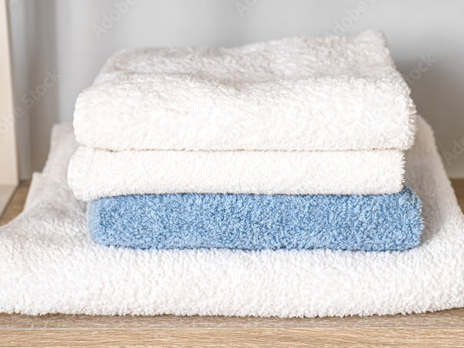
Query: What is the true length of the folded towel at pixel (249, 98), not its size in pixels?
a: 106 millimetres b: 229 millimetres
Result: b
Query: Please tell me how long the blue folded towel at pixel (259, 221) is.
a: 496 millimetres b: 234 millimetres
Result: b
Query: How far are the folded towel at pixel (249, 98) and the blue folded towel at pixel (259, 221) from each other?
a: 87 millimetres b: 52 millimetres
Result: a
